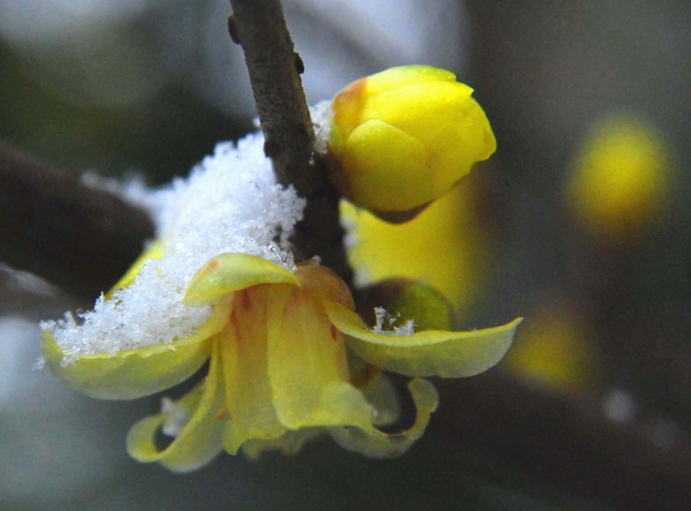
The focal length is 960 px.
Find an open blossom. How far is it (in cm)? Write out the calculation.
Position in the image: (250, 332)
Edge pixels: (49, 322), (488, 367)
Apparent size = sqrt((488 - 49)^2 + (367 - 322)^2) = 441 px
Actual size: about 2.3 cm
Depth = focal length * actual size / apparent size = 960 * 2.3 / 441 = 5.0 cm
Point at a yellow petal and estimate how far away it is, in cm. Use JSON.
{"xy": [425, 347], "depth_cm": 4.6}
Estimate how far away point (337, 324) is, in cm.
4.9
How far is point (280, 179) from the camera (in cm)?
5.2
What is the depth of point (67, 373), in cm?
4.6
